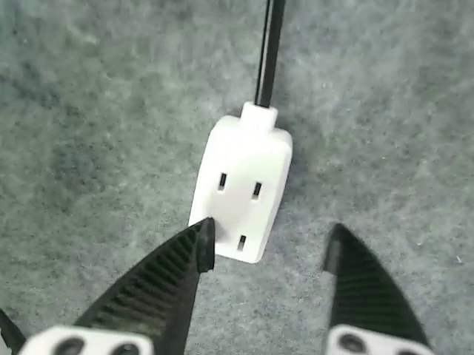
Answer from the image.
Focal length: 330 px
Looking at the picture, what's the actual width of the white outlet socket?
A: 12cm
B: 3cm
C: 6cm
B: 3cm
